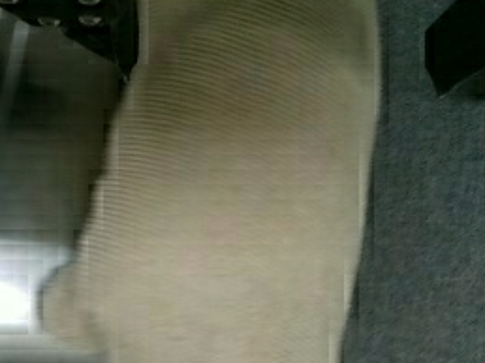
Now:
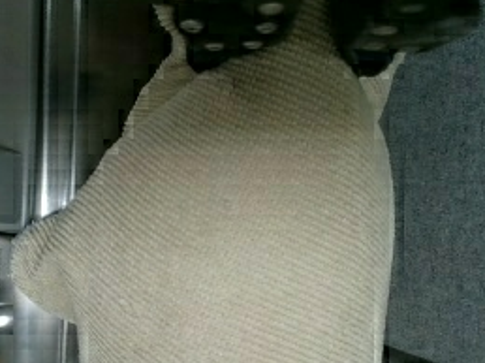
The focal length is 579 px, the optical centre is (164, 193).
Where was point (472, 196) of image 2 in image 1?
out of view
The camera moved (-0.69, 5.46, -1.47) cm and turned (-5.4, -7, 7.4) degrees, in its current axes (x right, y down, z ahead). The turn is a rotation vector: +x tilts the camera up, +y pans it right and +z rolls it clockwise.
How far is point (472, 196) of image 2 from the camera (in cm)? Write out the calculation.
In image 1: out of view, so can't triangulate
Depth by eye ≈ 39.0 cm
